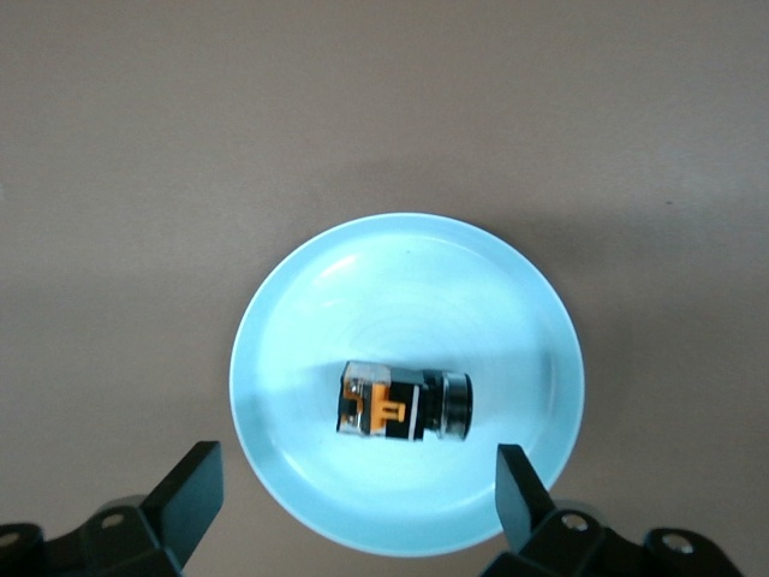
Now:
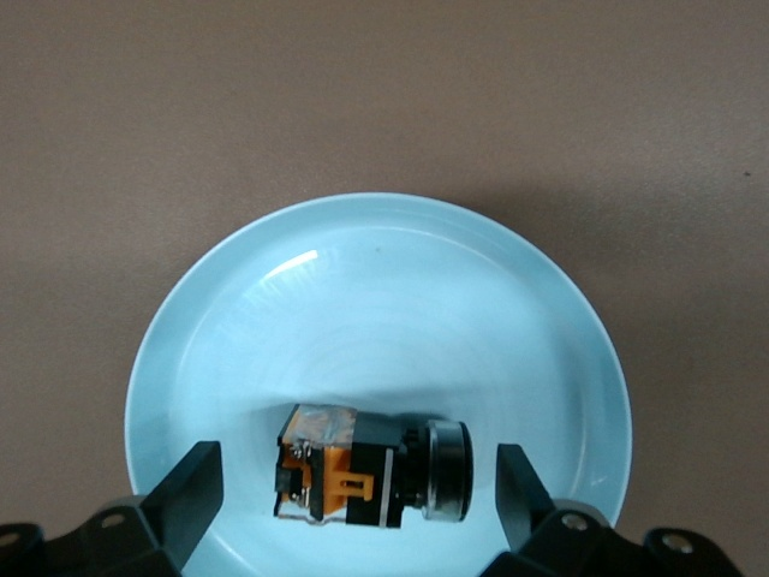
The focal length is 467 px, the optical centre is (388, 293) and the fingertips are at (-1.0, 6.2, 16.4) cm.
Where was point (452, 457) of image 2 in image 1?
[458, 395]
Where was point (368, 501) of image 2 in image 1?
[401, 422]
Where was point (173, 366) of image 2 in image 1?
[263, 333]
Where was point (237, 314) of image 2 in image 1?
[307, 296]
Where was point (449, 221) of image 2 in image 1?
[459, 233]
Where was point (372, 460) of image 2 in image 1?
[404, 393]
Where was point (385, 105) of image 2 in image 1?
[414, 150]
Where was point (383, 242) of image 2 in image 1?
[412, 246]
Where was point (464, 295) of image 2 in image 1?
[469, 286]
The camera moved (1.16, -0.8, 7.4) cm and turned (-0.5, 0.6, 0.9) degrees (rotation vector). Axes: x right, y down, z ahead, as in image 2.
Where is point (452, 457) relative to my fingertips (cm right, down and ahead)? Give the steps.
Match in image 1: (458, 395)
Lens distortion: small
Without the rotation = (458, 395) rotated by (0.5, -0.6, -0.9) degrees = (454, 390)
Disparity in y = 390 - 457 = -67 px
Pixels from centre = 390 - 293 = 97 px
Depth = (focal length * move down - pixels from centre * move ahead) / disparity = (467 * (-0.8) - 97 * 7.4) / (-67) = (-373.6 - 717.8) / (-67) = -1091.4 / (-67) = 16.3 cm
Right of the camera = (x - centre x) * depth / focal length = (452 - 388) * 16.3 / 467 = 2.2 cm
Down from the camera = (y - centre y) * depth / focal length = (457 - 293) * 16.3 / 467 = 5.7 cm
From the fingertips = (right, down, depth) - fingertips = (2.2, 5.7, 16.3) - (-1.0, 6.2, 16.4) = (3.2, -0.5, -0.1) cm
Between the fingers? maybe
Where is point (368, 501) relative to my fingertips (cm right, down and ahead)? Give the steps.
Match in image 1: (401, 422)
Lens distortion: small
Without the rotation = (401, 422) rotated by (0.5, -0.6, -0.9) degrees = (398, 417)
Disparity in y = 417 - 501 = -84 px
Pixels from centre = 417 - 293 = 124 px
Depth = (focal length * move down - pixels from centre * move ahead) / disparity = (467 * (-0.8) - 124 * 7.4) / (-84) = (-373.6 - 917.6) / (-84) = -1291.2 / (-84) = 15.4 cm
Right of the camera = (x - centre x) * depth / focal length = (368 - 388) * 15.4 / 467 = -0.7 cm
Down from the camera = (y - centre y) * depth / focal length = (501 - 293) * 15.4 / 467 = 6.9 cm
From the fingertips = (right, down, depth) - fingertips = (-0.7, 6.9, 15.4) - (-1.0, 6.2, 16.4) = (0.3, 0.7, -1.0) cm
Between the fingers? yes
